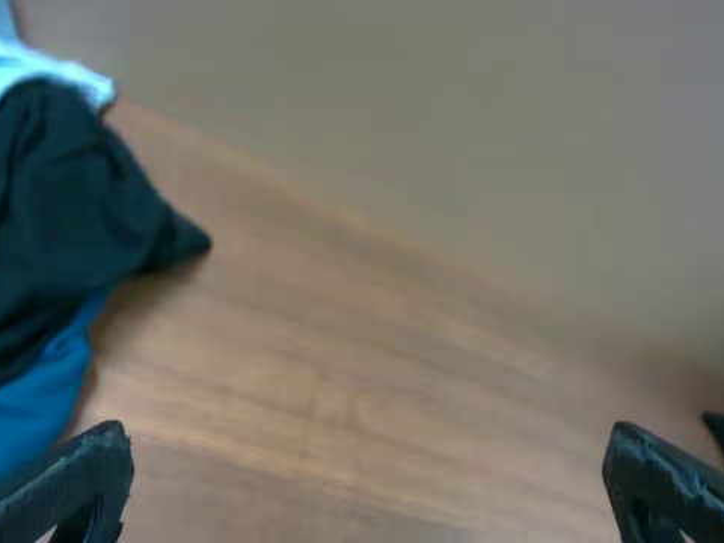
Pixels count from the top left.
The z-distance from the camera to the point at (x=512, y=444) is 46.7 centimetres.
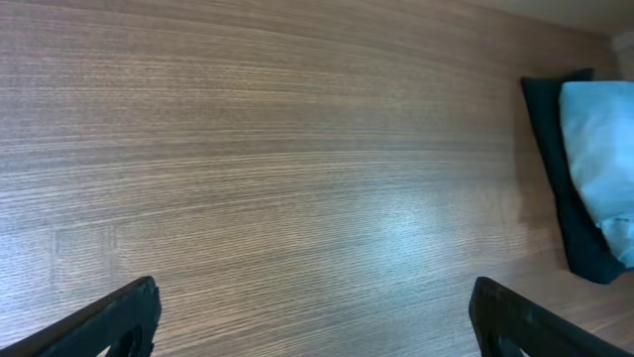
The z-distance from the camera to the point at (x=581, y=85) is 45.5 centimetres.
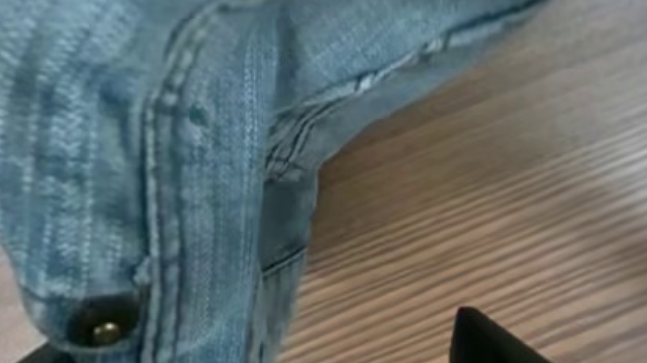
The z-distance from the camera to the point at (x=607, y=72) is 28.4 centimetres.
